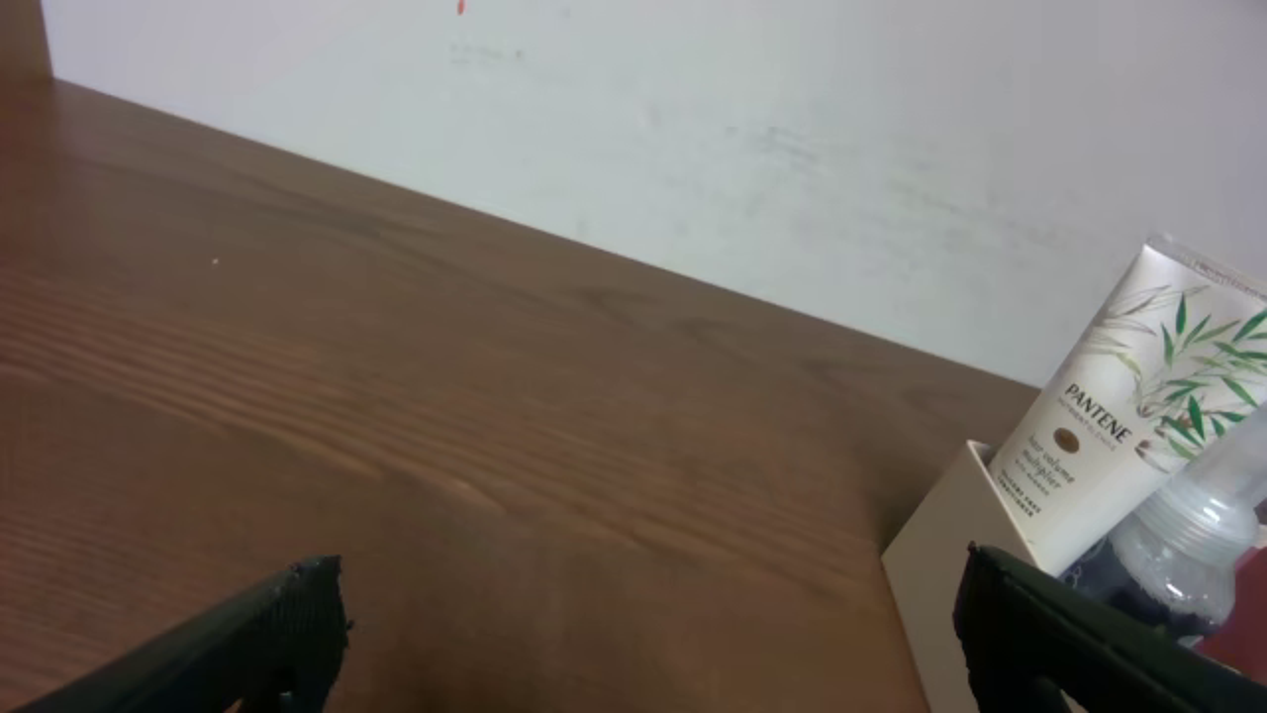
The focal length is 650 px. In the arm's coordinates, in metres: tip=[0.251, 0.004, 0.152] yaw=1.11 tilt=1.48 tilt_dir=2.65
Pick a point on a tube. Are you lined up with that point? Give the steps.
Tube: pixel (1159, 383)
Going straight down, the gripper lands: below the picture
Gap right in the picture ≈ 0.209 m
Gap up in the picture ≈ 0.141 m
Picture right, in the arm's axes = (cos(yaw), sin(yaw)) = (cos(1.11), sin(1.11)) = (0.445, 0.896)
Picture up, in the arm's axes = (-sin(yaw), cos(yaw)) = (-0.896, 0.445)
Move = gap right × picture right + gap up × picture up = 0.209 × (0.445, 0.896) + 0.141 × (-0.896, 0.445) = (-0.033, 0.250) m
Target = tip + move = (0.251, 0.004) + (-0.033, 0.250) = (0.218, 0.254) m
Distance to move = √((-0.033)² + 0.250²) = 0.252 m
Lined up (within 0.02 m)? 0.252 ≥ 0.02, so no
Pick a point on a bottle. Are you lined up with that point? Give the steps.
Bottle: pixel (1155, 571)
Going straight down, the gripper lands: below the picture
Gap right in the picture ≈ 0.244 m
Gap up in the picture ≈ 0.113 m
Picture right, in the arm's axes = (cos(yaw), sin(yaw)) = (cos(1.11), sin(1.11)) = (0.445, 0.896)
Picture up, in the arm's axes = (-sin(yaw), cos(yaw)) = (-0.896, 0.445)
Move = gap right × picture right + gap up × picture up = 0.244 × (0.445, 0.896) + 0.113 × (-0.896, 0.445) = (0.007, 0.269) m
Target = tip + move = (0.251, 0.004) + (0.007, 0.269) = (0.258, 0.273) m
Distance to move = √(0.007² + 0.269²) = 0.269 m
Lined up (within 0.02 m)? 0.269 ≥ 0.02, so no
